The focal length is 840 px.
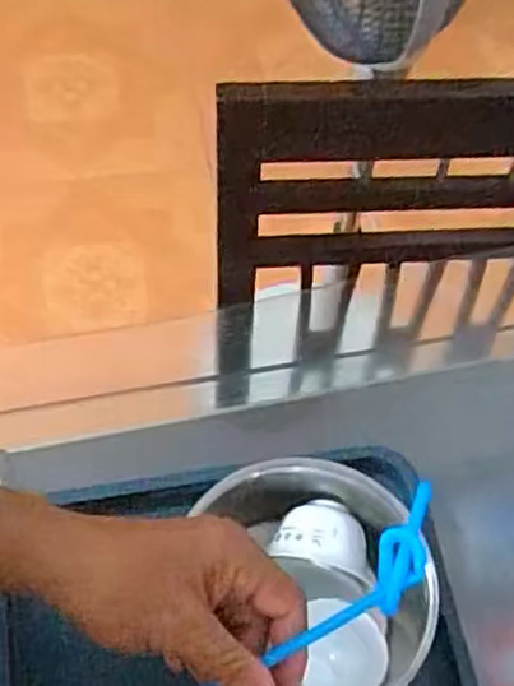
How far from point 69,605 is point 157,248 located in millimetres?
1349

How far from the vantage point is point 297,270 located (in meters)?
0.677

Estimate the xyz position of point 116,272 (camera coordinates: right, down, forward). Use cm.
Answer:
(-27.0, -13.4, 163.9)

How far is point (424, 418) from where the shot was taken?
27.11 inches

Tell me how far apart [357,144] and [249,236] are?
4.46 inches

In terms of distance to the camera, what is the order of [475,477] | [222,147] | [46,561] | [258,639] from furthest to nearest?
[475,477] → [222,147] → [258,639] → [46,561]

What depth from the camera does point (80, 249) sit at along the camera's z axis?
1.656 metres

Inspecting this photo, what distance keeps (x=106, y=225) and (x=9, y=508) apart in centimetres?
136.3

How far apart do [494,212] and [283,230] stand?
0.536 feet

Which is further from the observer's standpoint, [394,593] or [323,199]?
[323,199]

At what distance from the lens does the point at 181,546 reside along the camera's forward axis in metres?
0.379

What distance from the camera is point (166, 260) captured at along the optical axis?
5.424ft

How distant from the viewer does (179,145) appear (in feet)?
5.946

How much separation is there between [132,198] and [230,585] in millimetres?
1425

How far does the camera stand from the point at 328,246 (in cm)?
67.3

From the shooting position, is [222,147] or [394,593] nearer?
[394,593]

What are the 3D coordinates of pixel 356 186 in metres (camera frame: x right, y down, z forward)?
(0.074, -0.114, 0.633)

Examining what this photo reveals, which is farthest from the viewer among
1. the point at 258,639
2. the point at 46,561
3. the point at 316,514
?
the point at 316,514

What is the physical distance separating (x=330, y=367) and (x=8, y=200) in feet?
3.945

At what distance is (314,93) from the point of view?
56.3 centimetres

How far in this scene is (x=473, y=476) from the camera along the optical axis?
670 millimetres

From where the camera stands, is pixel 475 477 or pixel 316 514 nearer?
pixel 316 514

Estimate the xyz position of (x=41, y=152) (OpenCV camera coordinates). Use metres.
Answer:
(-0.441, -0.387, 1.766)
